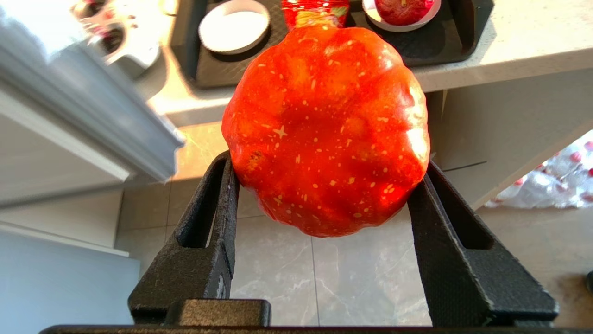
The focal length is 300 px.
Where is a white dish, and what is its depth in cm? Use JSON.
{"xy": [233, 26], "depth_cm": 47.0}
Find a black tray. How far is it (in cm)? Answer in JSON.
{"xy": [441, 43], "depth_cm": 39.0}
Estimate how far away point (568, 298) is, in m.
0.95
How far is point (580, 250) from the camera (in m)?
1.01
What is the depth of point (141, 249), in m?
1.24
